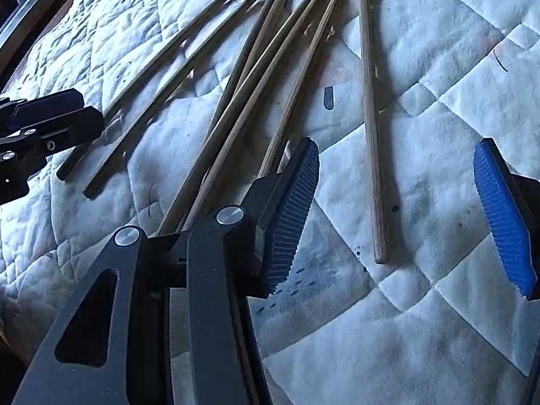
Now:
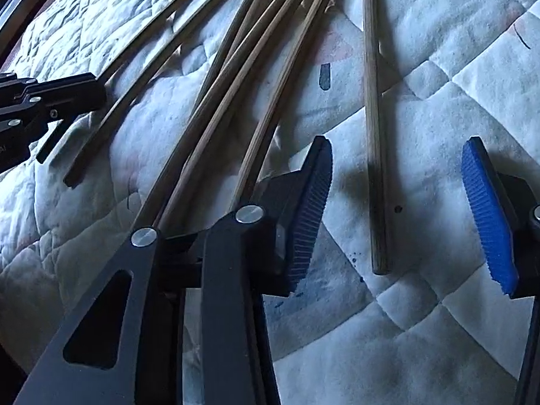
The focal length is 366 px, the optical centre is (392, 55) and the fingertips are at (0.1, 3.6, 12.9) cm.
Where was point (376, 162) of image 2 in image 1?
[376, 170]
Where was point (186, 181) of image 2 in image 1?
[207, 191]
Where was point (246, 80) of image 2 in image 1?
[258, 101]
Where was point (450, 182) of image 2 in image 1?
[438, 185]
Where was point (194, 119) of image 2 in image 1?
[212, 136]
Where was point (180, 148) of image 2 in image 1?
[200, 162]
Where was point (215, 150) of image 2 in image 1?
[233, 163]
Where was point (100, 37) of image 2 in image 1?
[112, 59]
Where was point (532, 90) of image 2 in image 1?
[508, 107]
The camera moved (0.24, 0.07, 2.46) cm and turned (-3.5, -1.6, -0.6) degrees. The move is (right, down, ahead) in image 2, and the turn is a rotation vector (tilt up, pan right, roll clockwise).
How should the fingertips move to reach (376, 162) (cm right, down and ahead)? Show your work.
In image 1: (376, 170)
Lens distortion: small
Without the rotation = (376, 170) rotated by (3.5, 1.6, 0.6) degrees = (385, 146)
Disparity in y = 146 - 162 = -16 px
Pixels from centre = 146 - 55 = 91 px
Depth = (focal length * move down - pixels from centre * move ahead) / disparity = (366 * 0.07 - 91 * 2.46) / (-16) = (25.62 - 223.86) / (-16) = -198.24 / (-16) = 12.4 cm
Right of the camera: about -0.6 cm
Down from the camera: about 3.8 cm
Offset = (right, down, depth) - fingertips = (-0.6, 3.8, 12.4) - (0.1, 3.6, 12.9) = (-0.7, 0.2, -0.5) cm
If I closed now, would that point be between the fingertips? yes
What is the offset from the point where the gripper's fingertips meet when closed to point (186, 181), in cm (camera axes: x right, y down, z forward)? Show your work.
In image 1: (207, 191)
Lens distortion: too large to triangulate
Depth by eye: about 12.5 cm
Right of the camera: about -8.4 cm
Down from the camera: about 5.1 cm
Offset = (right, down, depth) - fingertips = (-8.4, 5.1, 12.5) - (0.1, 3.6, 12.9) = (-8.5, 1.5, -0.4) cm
If I closed now, would that point be between the fingertips? no
